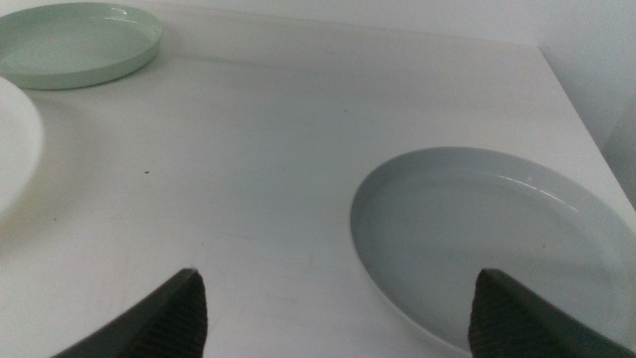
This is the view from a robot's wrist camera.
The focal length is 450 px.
Question: What lateral offset do the fingertips have to make up to be aligned with the white bowl located at (15, 149)?
Answer: left by 24.1 centimeters

Question: Exercise: find the lateral displacement from the fingertips to the grey bowl located at (488, 238).
Answer: right by 10.7 centimeters

Question: Tell me the distance between the camera and the white bowl located at (15, 149).
Answer: 34.8 centimeters

Question: By how much should the gripper move forward to bring its tips level with the grey bowl located at (488, 238)?
Answer: 17.2 centimeters

